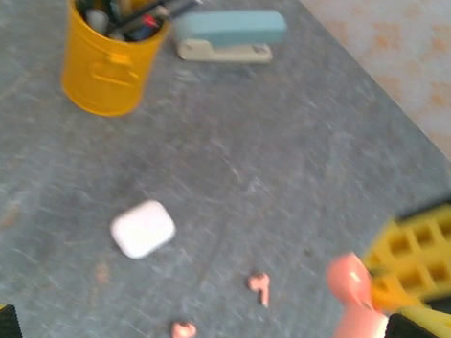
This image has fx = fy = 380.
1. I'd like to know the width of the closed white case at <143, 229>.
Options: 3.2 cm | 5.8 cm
5.8 cm
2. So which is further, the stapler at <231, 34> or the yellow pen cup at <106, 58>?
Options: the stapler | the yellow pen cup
the stapler
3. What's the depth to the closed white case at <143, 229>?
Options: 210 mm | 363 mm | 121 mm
363 mm
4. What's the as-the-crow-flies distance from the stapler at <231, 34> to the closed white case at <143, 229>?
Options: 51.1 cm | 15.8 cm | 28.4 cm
28.4 cm
